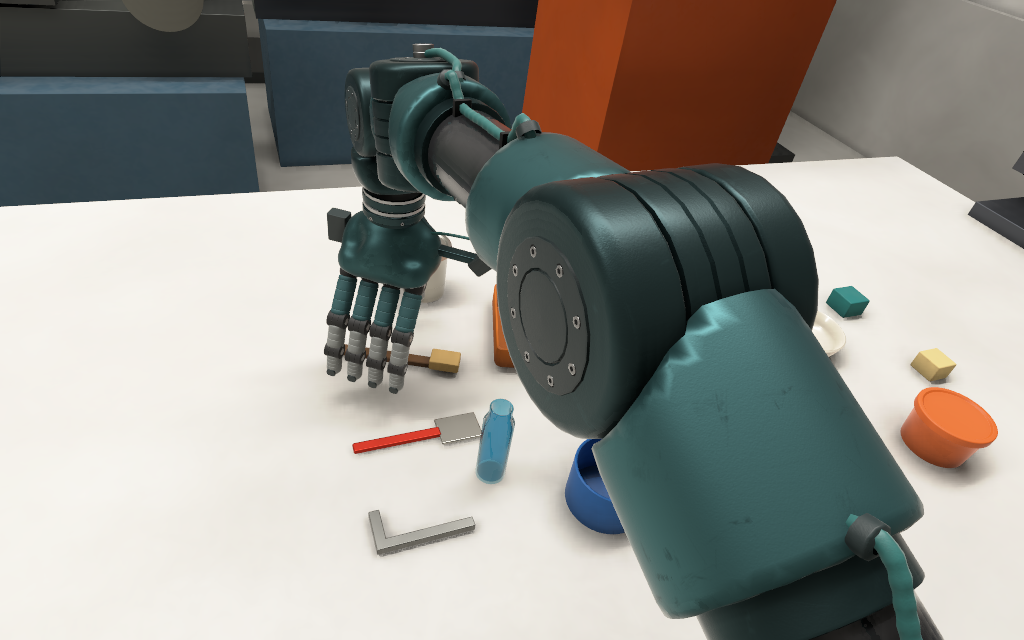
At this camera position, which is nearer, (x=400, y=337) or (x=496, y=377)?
(x=400, y=337)

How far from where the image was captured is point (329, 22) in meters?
2.468

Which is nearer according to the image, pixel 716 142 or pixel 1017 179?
pixel 716 142

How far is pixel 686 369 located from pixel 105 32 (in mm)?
2095

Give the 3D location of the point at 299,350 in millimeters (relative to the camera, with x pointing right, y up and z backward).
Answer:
(-245, -35, -730)

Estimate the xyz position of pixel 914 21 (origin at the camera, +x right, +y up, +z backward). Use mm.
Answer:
(2081, 1544, -3278)

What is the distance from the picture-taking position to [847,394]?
8.80 inches

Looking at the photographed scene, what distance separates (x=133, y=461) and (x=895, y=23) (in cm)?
404.9

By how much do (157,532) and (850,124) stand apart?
411.6cm

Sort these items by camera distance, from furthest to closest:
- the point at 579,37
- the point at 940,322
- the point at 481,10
the point at 481,10, the point at 579,37, the point at 940,322

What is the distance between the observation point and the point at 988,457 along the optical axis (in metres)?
0.746

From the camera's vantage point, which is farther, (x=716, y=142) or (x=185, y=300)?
(x=716, y=142)

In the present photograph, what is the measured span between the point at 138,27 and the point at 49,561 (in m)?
1.744

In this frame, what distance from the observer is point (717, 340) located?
0.218m

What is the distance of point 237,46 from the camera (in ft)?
6.179

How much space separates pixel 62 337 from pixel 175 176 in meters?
1.431

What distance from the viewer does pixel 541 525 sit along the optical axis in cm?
59.6

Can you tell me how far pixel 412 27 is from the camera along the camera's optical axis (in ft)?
8.400

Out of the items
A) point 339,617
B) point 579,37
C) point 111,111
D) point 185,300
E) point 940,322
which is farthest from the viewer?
point 111,111

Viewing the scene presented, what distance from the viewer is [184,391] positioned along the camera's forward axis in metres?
0.662

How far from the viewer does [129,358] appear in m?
0.687

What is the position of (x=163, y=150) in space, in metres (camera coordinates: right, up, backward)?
(-1.035, 0.503, -1.882)

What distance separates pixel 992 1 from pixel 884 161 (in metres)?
2.397
